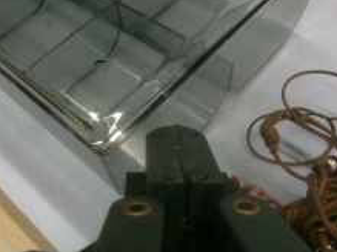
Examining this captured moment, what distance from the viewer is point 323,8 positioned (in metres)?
0.175

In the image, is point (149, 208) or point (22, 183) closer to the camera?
point (149, 208)

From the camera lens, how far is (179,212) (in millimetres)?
74

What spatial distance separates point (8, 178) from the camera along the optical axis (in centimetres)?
13.1

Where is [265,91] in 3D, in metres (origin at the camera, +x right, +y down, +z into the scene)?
(0.042, -0.015, 0.150)

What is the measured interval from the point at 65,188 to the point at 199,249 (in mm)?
72

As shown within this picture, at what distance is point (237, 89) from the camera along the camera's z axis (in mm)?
150

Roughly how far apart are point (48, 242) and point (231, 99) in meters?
0.096

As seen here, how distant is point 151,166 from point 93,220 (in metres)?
0.056

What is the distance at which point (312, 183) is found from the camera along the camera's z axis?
0.107 meters

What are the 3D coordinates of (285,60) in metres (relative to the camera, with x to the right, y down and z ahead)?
(0.053, -0.030, 0.159)

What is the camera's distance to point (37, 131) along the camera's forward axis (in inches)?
5.65

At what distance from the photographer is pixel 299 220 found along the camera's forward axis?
0.104 meters

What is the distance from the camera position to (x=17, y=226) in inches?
5.52

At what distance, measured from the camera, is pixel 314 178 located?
109 millimetres

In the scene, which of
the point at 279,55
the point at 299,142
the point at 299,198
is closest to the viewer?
the point at 299,198

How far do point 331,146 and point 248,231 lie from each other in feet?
0.280

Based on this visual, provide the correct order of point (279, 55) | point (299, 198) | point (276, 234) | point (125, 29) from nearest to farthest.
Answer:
1. point (276, 234)
2. point (299, 198)
3. point (279, 55)
4. point (125, 29)

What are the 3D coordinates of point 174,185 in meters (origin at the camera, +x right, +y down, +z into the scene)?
(0.001, 0.013, 0.073)
